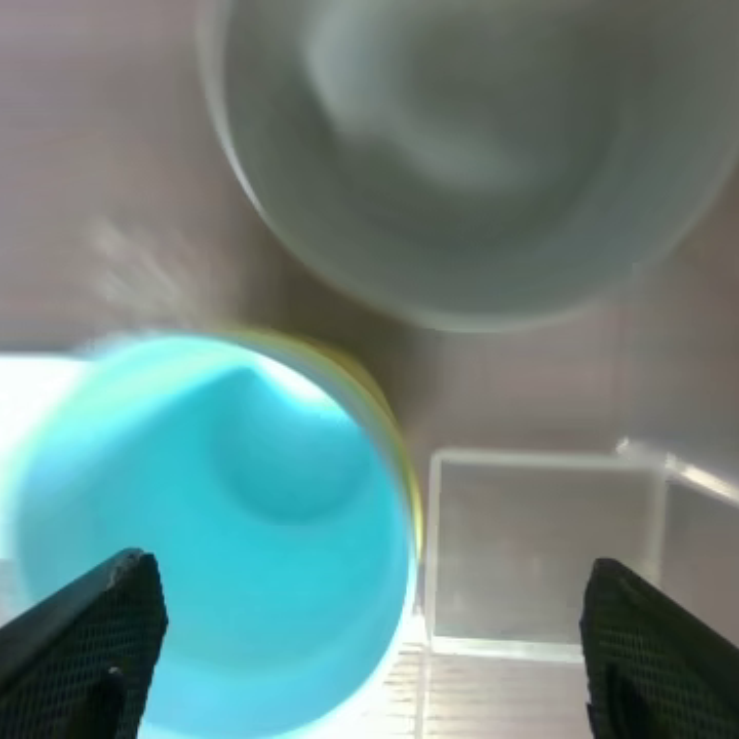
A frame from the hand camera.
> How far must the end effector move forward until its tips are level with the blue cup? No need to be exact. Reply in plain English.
Along where the gripper points, the separation between its tips and the blue cup is 11 cm.
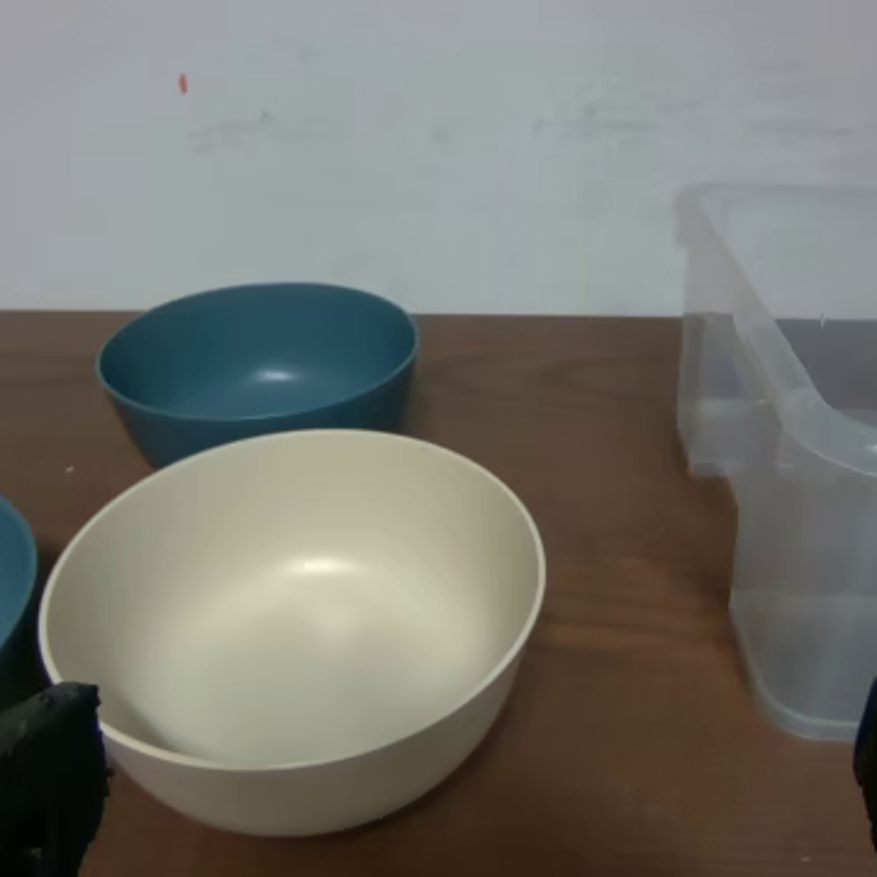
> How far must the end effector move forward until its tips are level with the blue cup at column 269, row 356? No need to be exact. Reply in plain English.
Along where the gripper points, the separation between its tips and the blue cup at column 269, row 356 is 38 cm.
